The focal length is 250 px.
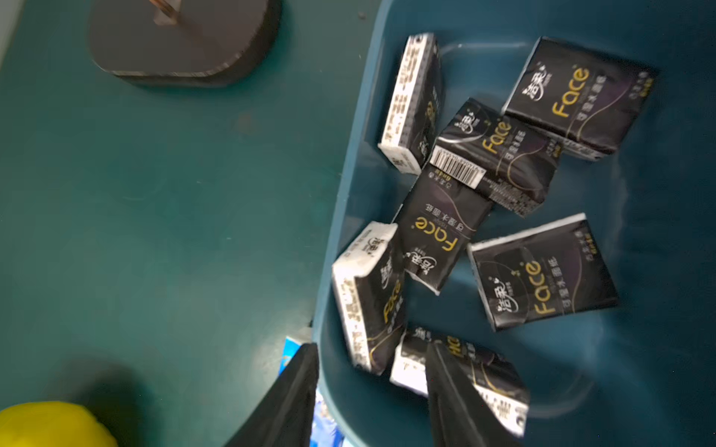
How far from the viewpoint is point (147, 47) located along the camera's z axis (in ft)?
0.85

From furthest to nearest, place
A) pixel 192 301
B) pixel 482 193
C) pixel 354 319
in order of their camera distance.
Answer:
pixel 192 301, pixel 482 193, pixel 354 319

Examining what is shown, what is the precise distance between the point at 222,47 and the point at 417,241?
24.4 centimetres

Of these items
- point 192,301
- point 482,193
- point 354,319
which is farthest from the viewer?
point 192,301

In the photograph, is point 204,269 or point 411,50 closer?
point 411,50

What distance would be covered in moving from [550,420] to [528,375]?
0.068 ft

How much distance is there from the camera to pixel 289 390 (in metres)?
0.07

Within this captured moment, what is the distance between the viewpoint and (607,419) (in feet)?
0.41

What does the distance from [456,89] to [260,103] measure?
17.1 centimetres

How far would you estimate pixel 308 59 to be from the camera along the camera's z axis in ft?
0.74

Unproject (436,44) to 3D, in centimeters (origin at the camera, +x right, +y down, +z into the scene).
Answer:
(4.2, -9.3, 14.1)

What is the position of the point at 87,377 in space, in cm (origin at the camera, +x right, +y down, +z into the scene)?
(-26.9, 14.4, 24.7)

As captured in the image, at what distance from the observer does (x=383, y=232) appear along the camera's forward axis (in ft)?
0.45

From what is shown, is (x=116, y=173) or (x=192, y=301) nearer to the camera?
(x=192, y=301)

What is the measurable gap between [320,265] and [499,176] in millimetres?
137

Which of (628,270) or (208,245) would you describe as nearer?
(628,270)

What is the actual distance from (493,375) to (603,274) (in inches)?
2.91

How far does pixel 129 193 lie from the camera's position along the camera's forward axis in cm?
26.2

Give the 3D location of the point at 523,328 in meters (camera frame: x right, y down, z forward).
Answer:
(0.100, 0.062, 0.155)

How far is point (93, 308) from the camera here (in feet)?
0.84

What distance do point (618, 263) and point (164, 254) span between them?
34.9cm

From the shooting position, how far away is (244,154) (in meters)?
0.23

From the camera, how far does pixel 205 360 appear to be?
0.22 metres
